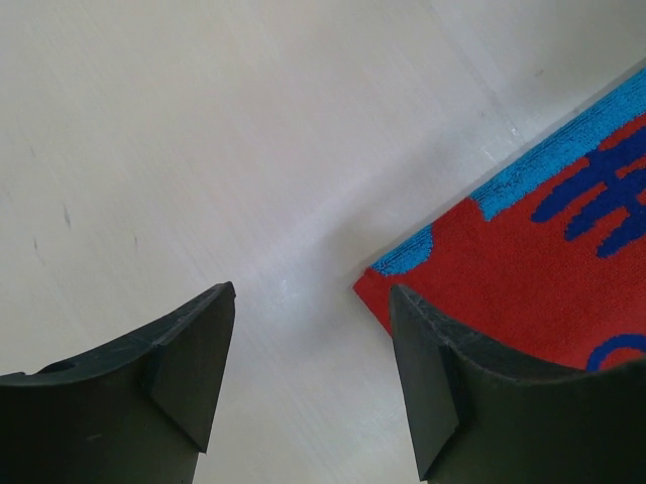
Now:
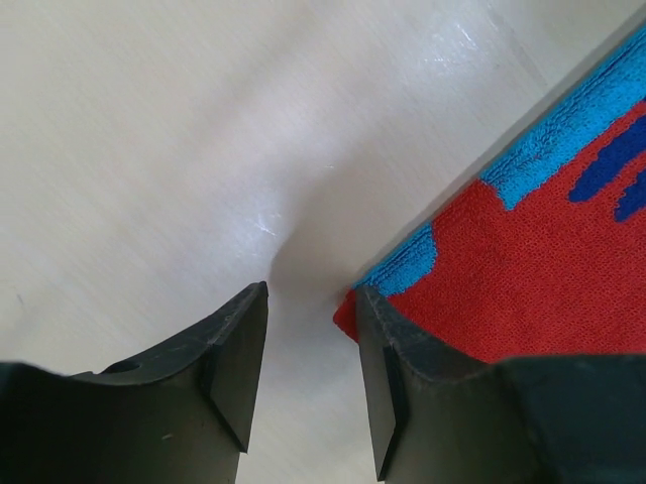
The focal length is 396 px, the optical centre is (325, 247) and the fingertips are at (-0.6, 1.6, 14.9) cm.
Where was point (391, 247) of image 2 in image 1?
[401, 241]
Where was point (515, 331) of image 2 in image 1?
[484, 314]
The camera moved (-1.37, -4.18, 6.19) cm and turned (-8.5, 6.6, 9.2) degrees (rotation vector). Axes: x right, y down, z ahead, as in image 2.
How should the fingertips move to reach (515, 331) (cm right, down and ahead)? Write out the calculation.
Match in image 1: (484, 314)
Lens distortion: small
Without the rotation = (484, 314) rotated by (8.5, -6.6, -9.2) degrees = (436, 232)
Parallax in y = 232 - 331 = -99 px
Pixels from centre = 232 - 247 = -15 px
Depth = (focal length * move down - pixels from centre * move ahead) / parallax = (396 * (-4.18) - (-15) * 6.19) / (-99) = (-1655.28 - (-92.85)) / (-99) = -1562.43 / (-99) = 15.8 cm
Right of the camera = (x - centre x) * depth / focal length = (515 - 325) * 15.8 / 396 = 7.6 cm
Down from the camera = (y - centre y) * depth / focal length = (331 - 247) * 15.8 / 396 = 3.4 cm
Offset = (right, down, depth) - fingertips = (7.6, 3.4, 15.8) - (-0.6, 1.6, 14.9) = (8.2, 1.8, 0.9) cm
If I closed now, would that point be between the fingertips? no
